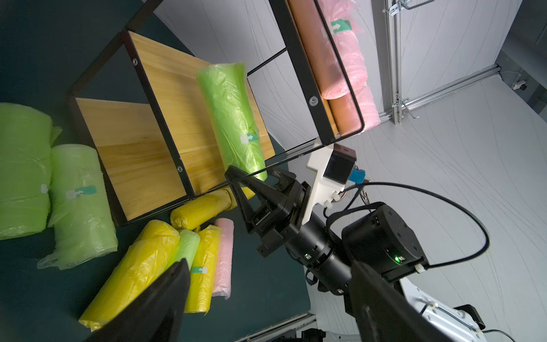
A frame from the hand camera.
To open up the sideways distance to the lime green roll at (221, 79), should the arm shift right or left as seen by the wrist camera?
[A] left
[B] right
B
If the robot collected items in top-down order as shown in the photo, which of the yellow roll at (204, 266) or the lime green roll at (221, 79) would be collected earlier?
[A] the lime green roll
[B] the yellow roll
A
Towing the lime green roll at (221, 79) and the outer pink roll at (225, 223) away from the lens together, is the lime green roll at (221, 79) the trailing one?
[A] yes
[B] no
A
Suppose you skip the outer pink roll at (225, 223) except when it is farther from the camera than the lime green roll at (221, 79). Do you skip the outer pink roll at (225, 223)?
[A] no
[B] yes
A
